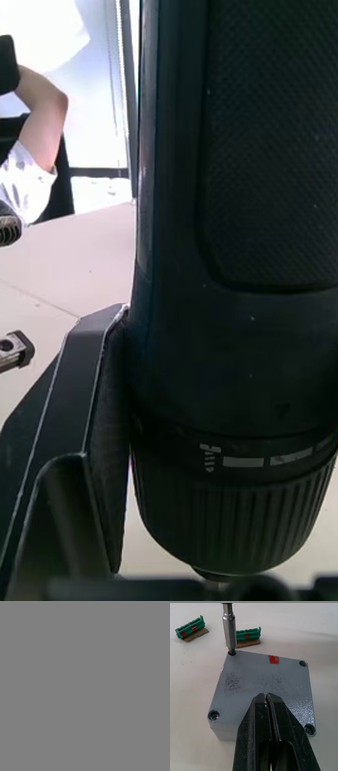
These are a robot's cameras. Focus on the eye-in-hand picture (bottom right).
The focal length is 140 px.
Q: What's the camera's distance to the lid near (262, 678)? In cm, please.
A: Approx. 11.2 centimetres.
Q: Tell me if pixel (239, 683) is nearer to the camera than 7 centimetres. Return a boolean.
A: False
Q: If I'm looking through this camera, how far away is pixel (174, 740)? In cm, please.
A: Approx. 12.1 centimetres.
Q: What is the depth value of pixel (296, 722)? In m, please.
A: Approx. 0.069 metres.
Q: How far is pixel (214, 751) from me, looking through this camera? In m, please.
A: Approx. 0.120 metres.
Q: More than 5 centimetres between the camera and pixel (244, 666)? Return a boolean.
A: True
